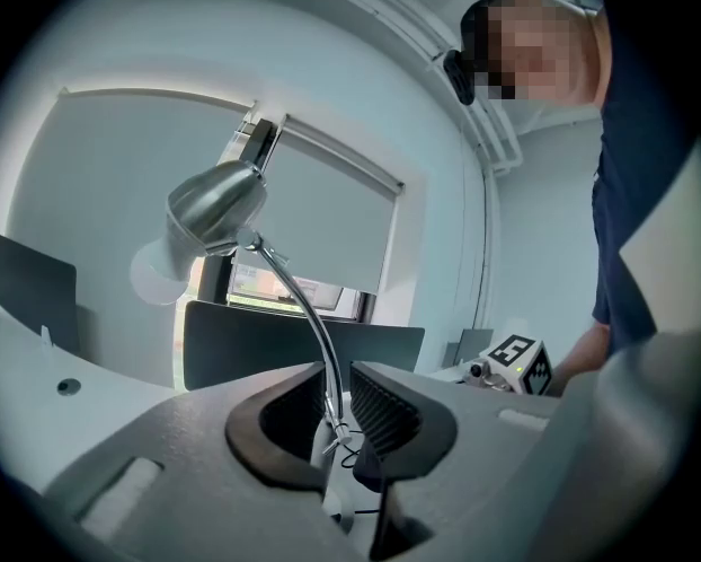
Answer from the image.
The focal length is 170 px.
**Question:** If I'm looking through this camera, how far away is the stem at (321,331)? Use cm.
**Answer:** 12.3cm from the camera.

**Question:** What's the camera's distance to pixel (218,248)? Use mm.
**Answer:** I'd estimate 78mm.

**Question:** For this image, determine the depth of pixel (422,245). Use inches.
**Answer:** The depth is 30.4in.

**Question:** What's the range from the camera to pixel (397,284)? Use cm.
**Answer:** 83.0cm from the camera.

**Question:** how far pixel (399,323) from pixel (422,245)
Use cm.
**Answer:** Roughly 38.6cm in a straight line.

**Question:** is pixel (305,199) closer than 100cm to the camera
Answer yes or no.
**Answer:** yes

